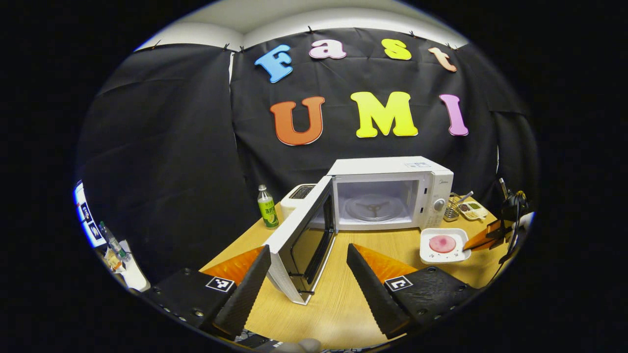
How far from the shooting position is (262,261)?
115 millimetres

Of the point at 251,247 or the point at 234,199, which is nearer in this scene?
the point at 251,247

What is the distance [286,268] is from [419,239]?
1.470 ft

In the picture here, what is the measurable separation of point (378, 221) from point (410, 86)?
813 mm

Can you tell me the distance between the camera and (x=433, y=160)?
667 mm

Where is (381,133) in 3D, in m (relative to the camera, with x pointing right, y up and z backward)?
(0.361, 0.271, -0.724)

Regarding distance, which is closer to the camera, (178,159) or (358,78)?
(178,159)

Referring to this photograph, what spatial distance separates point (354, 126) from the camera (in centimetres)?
74.5

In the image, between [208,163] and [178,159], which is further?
[208,163]

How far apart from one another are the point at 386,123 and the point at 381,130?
0.05 metres

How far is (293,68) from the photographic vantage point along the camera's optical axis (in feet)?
2.27

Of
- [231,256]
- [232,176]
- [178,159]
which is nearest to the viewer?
[231,256]

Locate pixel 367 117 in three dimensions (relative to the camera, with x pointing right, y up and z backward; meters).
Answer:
(0.283, 0.361, -0.716)

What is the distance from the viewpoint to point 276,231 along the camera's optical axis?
0.21 m

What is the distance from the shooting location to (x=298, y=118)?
2.548 ft

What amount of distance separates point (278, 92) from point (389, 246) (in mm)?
968

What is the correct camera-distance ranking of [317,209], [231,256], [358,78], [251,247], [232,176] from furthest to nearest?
[232,176], [358,78], [251,247], [231,256], [317,209]

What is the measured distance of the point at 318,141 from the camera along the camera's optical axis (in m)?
0.80

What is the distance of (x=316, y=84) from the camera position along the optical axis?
708 mm

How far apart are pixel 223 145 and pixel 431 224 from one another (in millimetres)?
1044

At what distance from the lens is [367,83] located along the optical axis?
2.137ft

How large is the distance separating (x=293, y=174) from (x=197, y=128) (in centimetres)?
61.0

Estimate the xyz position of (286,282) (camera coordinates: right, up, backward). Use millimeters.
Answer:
(-39, -177, -187)
